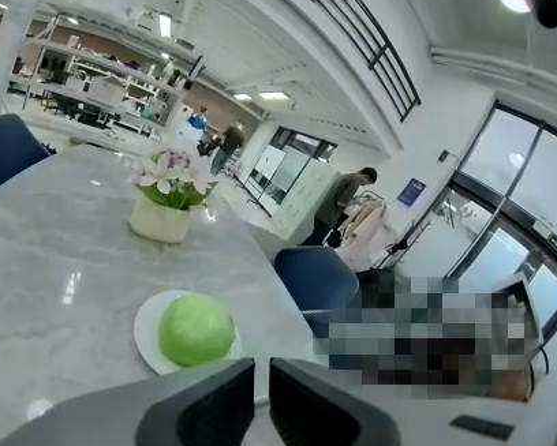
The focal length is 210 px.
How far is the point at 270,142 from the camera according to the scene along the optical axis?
6.267m

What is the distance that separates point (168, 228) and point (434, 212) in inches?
150.66

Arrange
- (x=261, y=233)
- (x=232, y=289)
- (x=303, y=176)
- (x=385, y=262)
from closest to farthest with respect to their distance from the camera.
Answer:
(x=232, y=289) → (x=385, y=262) → (x=261, y=233) → (x=303, y=176)

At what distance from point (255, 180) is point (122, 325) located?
6.045 meters

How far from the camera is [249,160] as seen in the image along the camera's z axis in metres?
6.224

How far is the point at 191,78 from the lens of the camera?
1.864 metres

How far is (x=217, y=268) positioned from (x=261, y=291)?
11.3 centimetres

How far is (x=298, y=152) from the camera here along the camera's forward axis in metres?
5.394

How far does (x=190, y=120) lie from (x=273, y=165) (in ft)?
7.870

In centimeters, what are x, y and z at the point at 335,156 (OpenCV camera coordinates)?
(127.9, -153.3, 467.4)

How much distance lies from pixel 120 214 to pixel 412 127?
459.2 cm

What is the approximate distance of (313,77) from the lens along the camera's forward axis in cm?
294.7

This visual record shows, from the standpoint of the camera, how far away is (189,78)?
184.2 cm

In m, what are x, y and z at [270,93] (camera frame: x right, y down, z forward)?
(-0.120, -2.762, 4.176)

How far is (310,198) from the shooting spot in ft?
13.559

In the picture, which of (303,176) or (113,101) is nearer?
(113,101)

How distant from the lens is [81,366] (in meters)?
0.122

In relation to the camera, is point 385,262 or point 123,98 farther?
point 385,262

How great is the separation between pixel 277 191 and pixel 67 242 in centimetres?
522.4

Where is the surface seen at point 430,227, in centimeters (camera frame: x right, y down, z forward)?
(244.5, -1.7, 299.0)

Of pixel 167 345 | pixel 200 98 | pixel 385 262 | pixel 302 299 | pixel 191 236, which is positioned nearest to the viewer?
pixel 167 345

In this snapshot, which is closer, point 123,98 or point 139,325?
point 139,325

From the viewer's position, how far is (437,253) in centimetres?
279.3
